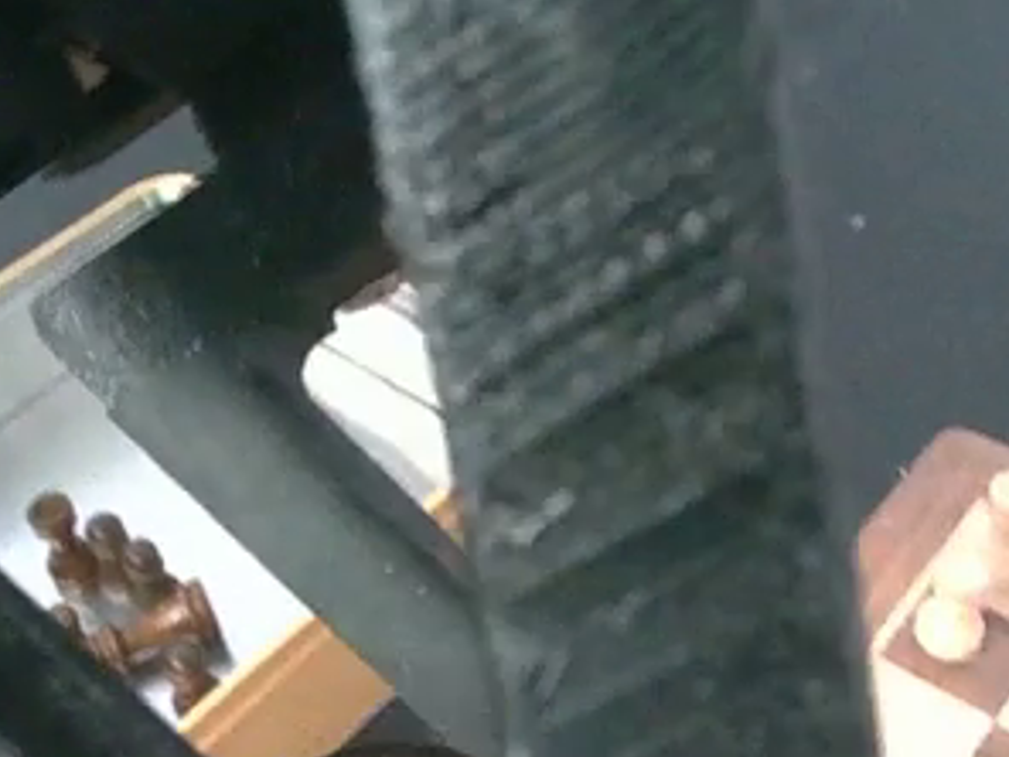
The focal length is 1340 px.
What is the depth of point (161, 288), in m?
0.114
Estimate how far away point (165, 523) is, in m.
0.428
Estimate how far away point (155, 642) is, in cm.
38.3
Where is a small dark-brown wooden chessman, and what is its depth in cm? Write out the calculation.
Pixel: (73, 571)
Edges: (43, 497), (83, 595)
Span in pixels = √((83 − 43)² + (595 − 497)²) = 106 px
True span ≈ 3.3 cm
Distance = focal length × true span / span in pixels = 1340 × 3.3 / 106 = 41.7 cm
